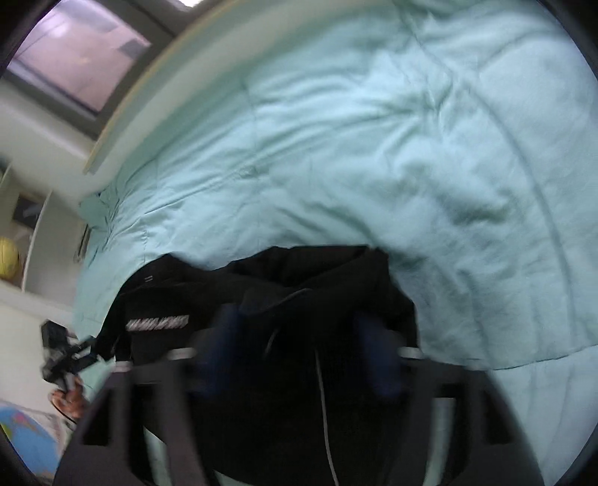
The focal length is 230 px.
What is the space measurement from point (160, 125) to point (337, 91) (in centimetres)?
58.8

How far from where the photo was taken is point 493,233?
0.166 m

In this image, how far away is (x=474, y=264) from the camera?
175 millimetres

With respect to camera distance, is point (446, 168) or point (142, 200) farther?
point (142, 200)

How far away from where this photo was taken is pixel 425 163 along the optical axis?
0.226m

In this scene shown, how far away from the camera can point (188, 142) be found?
47.1 cm

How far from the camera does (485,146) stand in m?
0.178

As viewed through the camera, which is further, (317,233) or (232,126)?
(232,126)

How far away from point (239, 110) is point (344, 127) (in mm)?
263

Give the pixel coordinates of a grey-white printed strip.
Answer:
[157, 322]

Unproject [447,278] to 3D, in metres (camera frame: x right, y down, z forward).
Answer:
(0.141, 0.024, 0.189)

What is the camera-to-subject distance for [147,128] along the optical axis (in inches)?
22.49

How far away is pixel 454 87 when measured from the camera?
0.669 ft

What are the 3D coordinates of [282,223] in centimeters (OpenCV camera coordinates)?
(-3.0, -4.3, 32.1)

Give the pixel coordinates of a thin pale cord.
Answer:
(326, 428)

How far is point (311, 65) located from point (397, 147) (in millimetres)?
302

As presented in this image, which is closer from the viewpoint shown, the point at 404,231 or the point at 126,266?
the point at 404,231

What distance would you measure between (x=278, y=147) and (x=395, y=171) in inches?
7.71

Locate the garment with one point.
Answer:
(284, 318)

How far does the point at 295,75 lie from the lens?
375 millimetres
